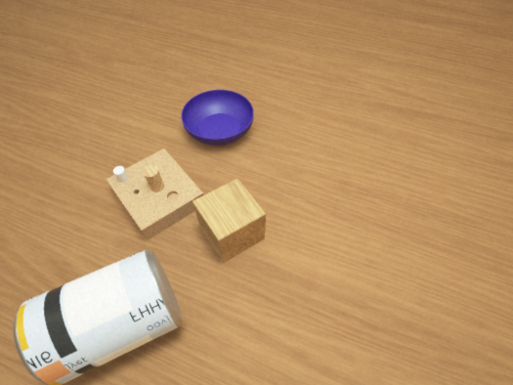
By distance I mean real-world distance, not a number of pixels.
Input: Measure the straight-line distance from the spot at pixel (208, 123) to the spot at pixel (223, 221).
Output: 19.7 cm.
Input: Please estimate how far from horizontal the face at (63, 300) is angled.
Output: 14°.
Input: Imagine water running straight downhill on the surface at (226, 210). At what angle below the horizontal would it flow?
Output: 0°.
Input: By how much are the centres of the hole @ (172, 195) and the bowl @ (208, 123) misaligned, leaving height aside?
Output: 13.6 cm.
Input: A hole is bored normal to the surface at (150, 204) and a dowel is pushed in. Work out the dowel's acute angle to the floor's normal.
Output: 0°.
